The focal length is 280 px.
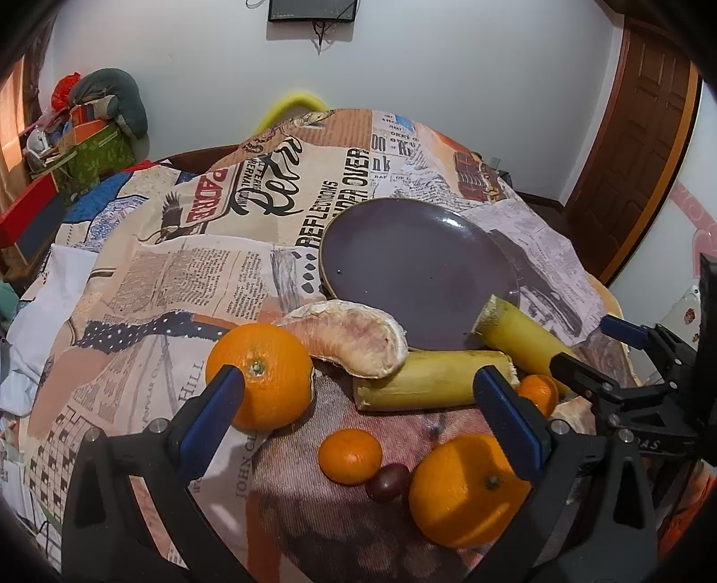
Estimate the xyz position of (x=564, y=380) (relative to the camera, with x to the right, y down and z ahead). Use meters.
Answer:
(0.130, 0.058, 0.131)

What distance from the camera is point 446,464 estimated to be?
0.347 ft

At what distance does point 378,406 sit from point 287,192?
1.064 ft

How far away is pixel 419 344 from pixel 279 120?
1.407 metres

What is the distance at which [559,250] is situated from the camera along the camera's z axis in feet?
1.120

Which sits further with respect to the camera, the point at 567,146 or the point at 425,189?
the point at 567,146

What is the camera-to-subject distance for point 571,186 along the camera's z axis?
167.0 cm

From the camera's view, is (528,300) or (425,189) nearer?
(528,300)

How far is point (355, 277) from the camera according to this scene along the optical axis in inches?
9.31

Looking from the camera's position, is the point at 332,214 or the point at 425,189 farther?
the point at 425,189

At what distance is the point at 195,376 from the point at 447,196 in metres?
0.385

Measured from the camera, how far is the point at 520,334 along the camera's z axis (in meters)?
0.168

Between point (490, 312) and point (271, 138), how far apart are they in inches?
22.57

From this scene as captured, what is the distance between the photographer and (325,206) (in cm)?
32.0

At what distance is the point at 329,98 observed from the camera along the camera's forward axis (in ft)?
3.798

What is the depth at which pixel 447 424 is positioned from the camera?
0.157 metres

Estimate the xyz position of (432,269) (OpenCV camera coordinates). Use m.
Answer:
(0.071, -0.019, 0.260)

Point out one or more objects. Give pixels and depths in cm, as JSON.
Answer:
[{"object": "small mandarin", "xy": [351, 455], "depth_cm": 12.0}, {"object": "dark grape", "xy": [388, 482], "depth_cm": 11.7}, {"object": "large orange", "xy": [260, 375], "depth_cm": 12.7}]
